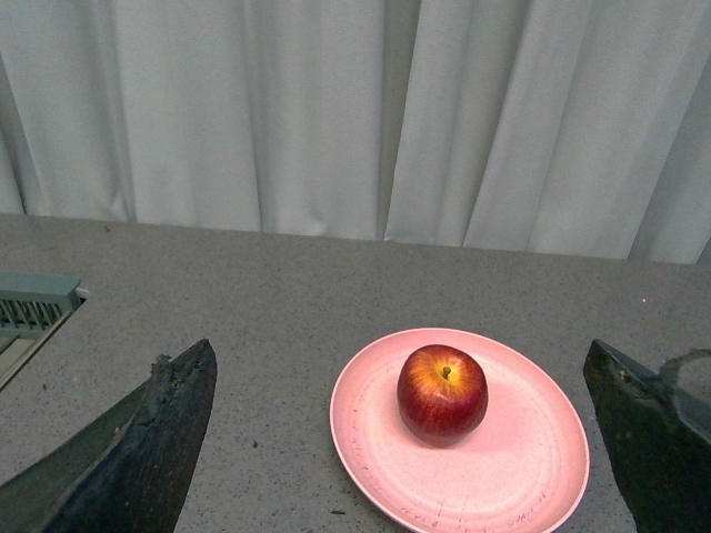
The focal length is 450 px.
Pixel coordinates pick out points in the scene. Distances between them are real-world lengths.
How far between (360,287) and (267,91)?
30.0cm

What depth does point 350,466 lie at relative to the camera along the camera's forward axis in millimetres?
355

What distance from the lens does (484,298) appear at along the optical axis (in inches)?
23.79

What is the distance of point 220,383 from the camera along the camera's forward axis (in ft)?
1.477

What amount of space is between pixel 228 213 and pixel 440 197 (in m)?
0.337

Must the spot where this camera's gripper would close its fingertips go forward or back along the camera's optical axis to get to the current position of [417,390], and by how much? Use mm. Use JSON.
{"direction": "forward", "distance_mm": 266}

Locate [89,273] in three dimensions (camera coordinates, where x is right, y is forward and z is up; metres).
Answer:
(-0.364, 0.604, -0.001)

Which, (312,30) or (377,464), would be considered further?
(312,30)

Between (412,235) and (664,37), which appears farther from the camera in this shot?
(412,235)

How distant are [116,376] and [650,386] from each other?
1.590 feet

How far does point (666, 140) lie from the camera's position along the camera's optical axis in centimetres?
60.4

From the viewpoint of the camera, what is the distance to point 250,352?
19.29 inches

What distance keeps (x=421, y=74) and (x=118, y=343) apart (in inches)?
19.29

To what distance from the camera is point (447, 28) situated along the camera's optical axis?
0.541 m

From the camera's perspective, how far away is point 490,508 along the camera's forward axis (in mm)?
350

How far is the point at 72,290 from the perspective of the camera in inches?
22.30

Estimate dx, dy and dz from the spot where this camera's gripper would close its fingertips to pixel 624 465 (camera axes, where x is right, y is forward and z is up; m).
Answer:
(0.043, -0.015, -0.020)

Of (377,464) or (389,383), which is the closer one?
(377,464)

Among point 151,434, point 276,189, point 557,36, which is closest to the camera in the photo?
point 151,434

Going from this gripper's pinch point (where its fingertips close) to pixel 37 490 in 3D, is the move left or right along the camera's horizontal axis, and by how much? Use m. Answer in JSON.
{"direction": "left", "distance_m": 0.053}

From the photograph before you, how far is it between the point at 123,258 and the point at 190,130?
0.209m

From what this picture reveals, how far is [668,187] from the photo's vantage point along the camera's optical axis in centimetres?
66.2

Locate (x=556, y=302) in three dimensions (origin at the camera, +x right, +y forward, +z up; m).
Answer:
(0.276, 0.605, -0.040)

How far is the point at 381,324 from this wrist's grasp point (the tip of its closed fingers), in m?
0.444

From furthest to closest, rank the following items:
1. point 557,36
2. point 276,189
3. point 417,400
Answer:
point 276,189
point 557,36
point 417,400

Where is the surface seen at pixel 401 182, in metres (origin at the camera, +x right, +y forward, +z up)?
(0.070, 0.659, 0.134)

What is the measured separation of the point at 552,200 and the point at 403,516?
52.4 centimetres
